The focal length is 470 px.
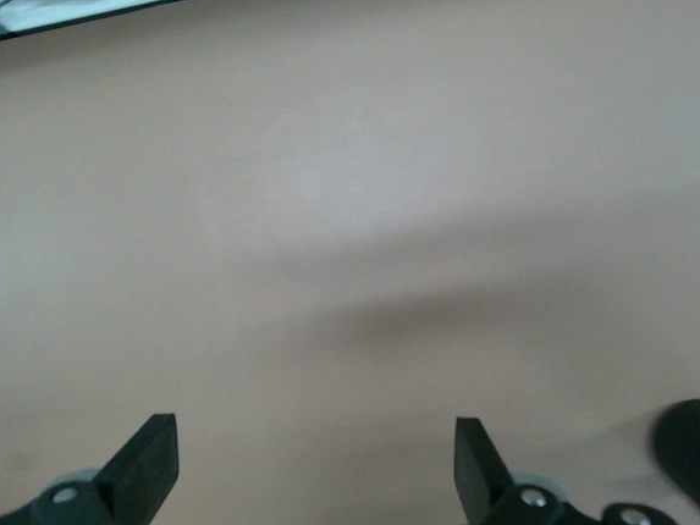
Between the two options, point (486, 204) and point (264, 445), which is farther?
point (264, 445)

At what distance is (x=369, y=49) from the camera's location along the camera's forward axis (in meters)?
0.46

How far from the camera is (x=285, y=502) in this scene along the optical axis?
53.1 centimetres

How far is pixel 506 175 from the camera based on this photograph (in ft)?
1.54

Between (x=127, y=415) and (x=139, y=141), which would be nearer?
(x=139, y=141)

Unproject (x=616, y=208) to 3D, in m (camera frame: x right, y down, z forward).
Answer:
(0.265, -0.054, 0.466)

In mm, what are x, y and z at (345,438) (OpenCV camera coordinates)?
(-5, 192, 517)

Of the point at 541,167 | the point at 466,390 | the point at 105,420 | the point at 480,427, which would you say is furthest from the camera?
the point at 105,420

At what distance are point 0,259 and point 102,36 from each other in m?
0.27

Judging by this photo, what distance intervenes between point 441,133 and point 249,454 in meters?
0.40

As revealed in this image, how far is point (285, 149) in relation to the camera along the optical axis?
18.91 inches

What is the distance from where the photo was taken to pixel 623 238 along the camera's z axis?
46.9cm

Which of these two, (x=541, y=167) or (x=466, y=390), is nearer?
(x=541, y=167)

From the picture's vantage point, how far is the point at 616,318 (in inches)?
18.90

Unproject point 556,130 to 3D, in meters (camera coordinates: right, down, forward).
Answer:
(0.203, -0.131, 0.460)

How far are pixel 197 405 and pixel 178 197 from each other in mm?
229

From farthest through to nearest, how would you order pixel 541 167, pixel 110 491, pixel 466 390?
pixel 466 390
pixel 541 167
pixel 110 491

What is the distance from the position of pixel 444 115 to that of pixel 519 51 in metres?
0.09

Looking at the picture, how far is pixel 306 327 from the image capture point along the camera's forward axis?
503 mm

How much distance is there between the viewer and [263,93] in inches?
18.68

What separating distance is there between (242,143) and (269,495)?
15.21 inches

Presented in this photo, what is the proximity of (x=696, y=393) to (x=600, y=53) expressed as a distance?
14.16 inches

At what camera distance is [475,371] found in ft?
1.63
